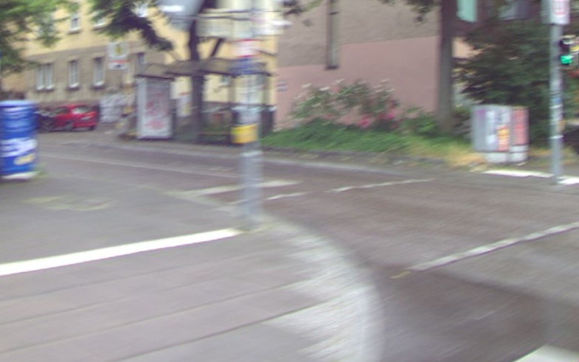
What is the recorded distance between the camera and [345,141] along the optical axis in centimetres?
2052

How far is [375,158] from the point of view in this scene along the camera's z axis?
19.3 m

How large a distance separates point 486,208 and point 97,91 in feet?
113

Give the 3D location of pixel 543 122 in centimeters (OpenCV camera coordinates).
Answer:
(641, -153, 2071)

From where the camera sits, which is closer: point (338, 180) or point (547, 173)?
point (338, 180)

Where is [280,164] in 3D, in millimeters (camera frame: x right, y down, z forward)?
(-260, -404, 18276)

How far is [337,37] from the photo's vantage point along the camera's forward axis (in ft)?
105

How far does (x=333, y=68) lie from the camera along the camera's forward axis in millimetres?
31702

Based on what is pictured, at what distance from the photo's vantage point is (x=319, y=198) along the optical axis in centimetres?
1192

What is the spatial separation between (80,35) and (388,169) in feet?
103

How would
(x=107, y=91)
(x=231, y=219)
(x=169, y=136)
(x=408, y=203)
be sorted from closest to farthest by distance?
1. (x=231, y=219)
2. (x=408, y=203)
3. (x=169, y=136)
4. (x=107, y=91)

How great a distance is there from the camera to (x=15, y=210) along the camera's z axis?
30.3 feet

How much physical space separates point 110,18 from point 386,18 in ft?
36.1

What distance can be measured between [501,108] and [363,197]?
8.01 m

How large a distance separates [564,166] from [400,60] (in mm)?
11808

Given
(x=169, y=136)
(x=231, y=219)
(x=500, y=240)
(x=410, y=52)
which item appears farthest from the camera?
(x=410, y=52)

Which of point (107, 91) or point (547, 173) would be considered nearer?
point (547, 173)

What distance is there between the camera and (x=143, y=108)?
24962 mm

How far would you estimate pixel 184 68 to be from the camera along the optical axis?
24.3 metres

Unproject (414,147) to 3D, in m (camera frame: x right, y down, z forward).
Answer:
(2.95, -0.83, 18.86)

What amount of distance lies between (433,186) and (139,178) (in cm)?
549

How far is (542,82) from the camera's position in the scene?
21389 millimetres
